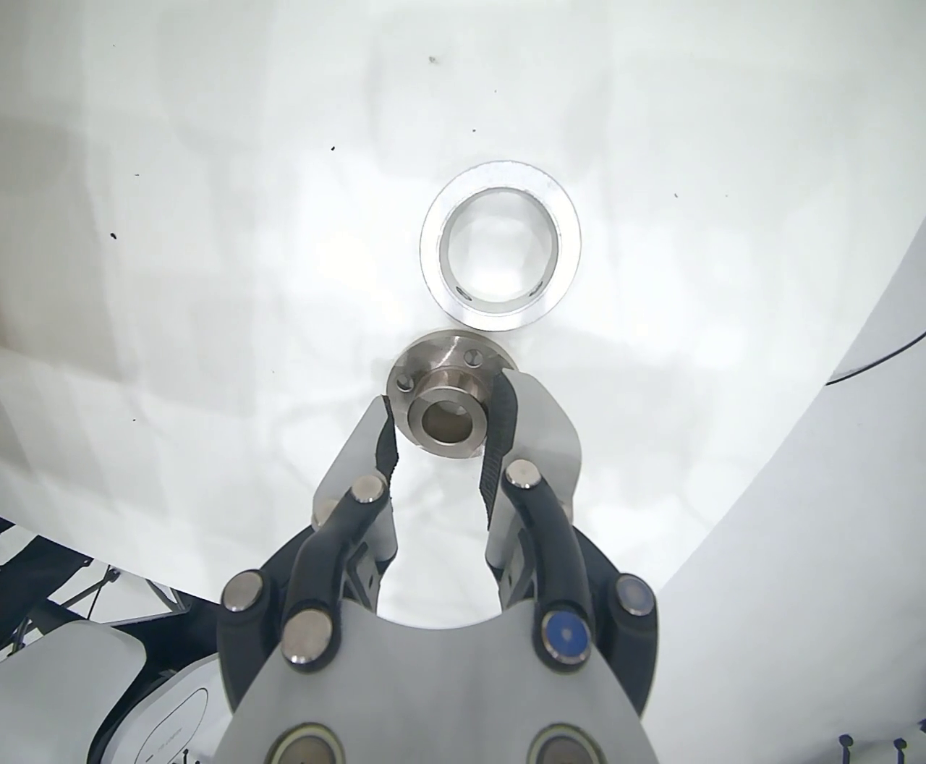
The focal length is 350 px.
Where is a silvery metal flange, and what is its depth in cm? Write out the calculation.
Pixel: (493, 176)
Endpoints: (500, 160), (500, 330)
Size in pixels = 330 - 160 = 170 px
Real size ≈ 5.2 cm
Depth = focal length · real size / size in pixels = 350 · 5.2 / 170 = 10.7 cm
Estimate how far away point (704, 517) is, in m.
0.165
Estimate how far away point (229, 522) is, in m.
0.219
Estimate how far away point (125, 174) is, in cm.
12.4
